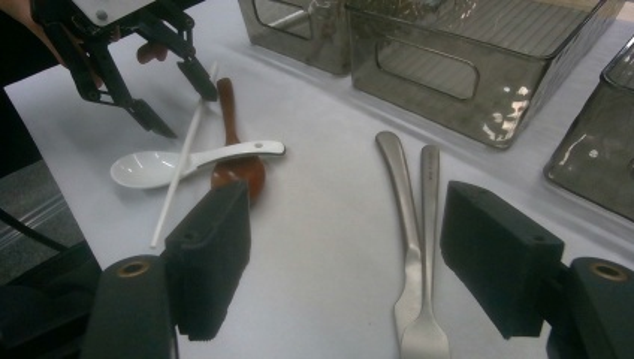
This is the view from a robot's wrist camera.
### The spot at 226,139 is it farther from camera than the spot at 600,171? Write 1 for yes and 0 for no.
1

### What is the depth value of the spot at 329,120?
0.286m

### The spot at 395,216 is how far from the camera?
0.217m

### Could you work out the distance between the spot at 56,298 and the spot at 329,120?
0.276m

